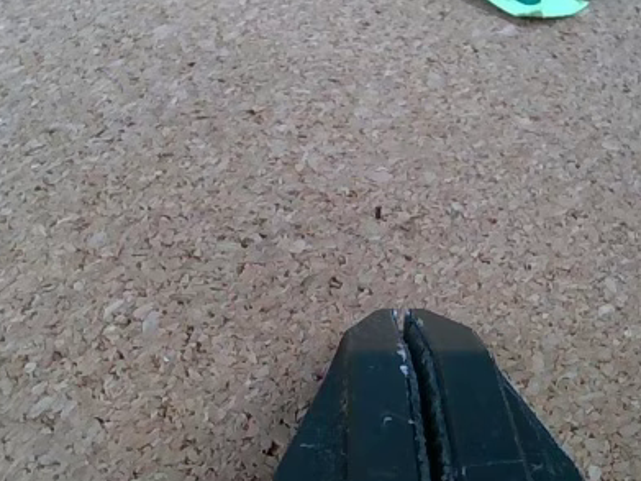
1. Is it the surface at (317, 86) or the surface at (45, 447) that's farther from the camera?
surface at (317, 86)
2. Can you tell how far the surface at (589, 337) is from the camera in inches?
4.3
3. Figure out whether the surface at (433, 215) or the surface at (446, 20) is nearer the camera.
surface at (433, 215)
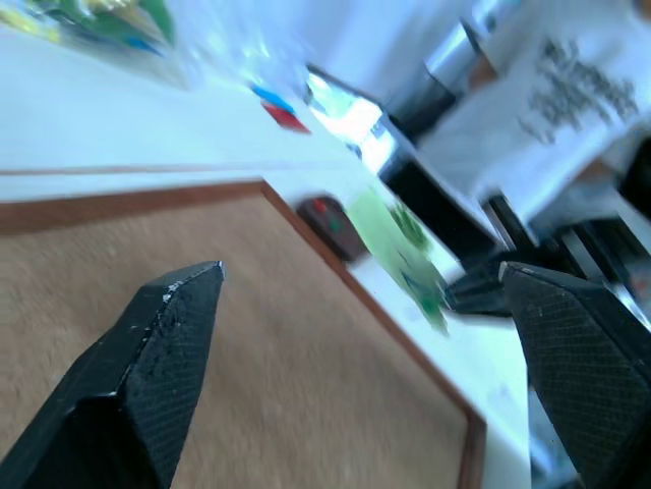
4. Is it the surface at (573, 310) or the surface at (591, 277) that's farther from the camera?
surface at (591, 277)
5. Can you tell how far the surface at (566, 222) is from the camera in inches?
8.2
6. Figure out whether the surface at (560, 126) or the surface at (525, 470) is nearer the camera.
surface at (525, 470)
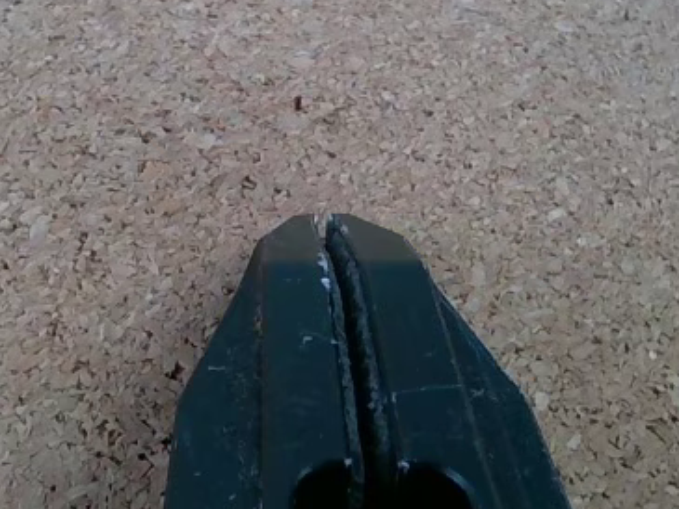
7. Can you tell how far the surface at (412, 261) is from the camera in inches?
3.5
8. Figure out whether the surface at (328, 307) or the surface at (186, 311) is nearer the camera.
surface at (328, 307)
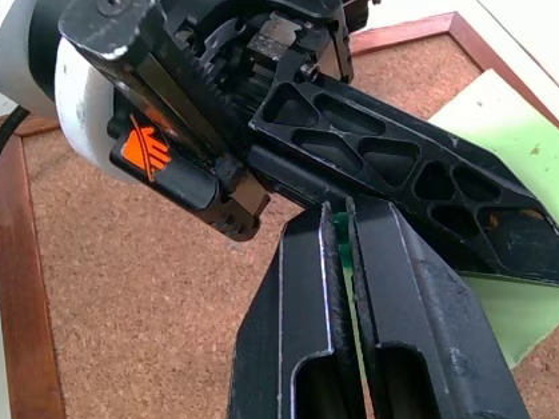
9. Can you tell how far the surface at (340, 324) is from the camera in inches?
2.7
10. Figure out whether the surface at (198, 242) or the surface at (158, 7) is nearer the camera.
surface at (158, 7)
